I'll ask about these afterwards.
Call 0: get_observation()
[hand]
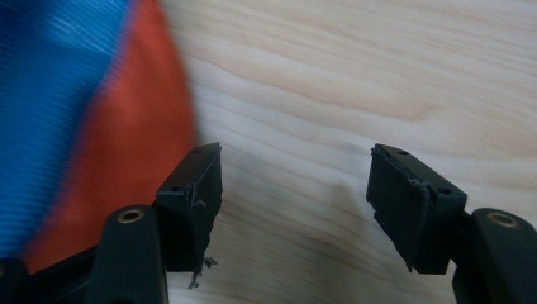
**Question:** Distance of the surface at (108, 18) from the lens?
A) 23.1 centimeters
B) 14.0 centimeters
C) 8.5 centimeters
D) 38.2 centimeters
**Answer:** B) 14.0 centimeters

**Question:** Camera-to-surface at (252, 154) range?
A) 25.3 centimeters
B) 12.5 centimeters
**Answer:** B) 12.5 centimeters

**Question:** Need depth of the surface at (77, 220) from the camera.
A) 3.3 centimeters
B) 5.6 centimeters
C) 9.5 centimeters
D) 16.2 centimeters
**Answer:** C) 9.5 centimeters

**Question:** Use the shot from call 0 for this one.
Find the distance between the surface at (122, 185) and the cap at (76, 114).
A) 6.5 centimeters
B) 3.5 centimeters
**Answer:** B) 3.5 centimeters

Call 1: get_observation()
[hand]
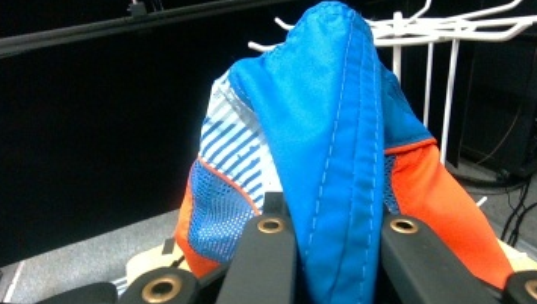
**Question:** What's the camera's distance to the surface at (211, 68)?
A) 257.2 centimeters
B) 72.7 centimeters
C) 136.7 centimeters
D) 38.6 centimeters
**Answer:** C) 136.7 centimeters

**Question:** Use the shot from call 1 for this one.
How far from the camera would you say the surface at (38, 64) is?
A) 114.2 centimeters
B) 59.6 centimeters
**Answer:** A) 114.2 centimeters

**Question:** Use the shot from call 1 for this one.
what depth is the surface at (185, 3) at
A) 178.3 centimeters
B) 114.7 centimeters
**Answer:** B) 114.7 centimeters

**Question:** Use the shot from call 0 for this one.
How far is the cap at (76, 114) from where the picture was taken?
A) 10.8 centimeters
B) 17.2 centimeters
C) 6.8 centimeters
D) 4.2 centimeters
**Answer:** A) 10.8 centimeters

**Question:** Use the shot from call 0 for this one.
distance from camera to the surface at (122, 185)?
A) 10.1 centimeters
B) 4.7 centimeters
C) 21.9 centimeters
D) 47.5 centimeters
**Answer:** A) 10.1 centimeters

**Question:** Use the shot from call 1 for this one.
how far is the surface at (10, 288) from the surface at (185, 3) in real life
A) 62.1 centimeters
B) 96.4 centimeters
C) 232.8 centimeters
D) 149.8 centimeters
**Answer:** D) 149.8 centimeters

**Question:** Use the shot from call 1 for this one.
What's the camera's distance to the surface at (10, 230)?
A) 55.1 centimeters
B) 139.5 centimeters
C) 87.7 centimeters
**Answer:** B) 139.5 centimeters

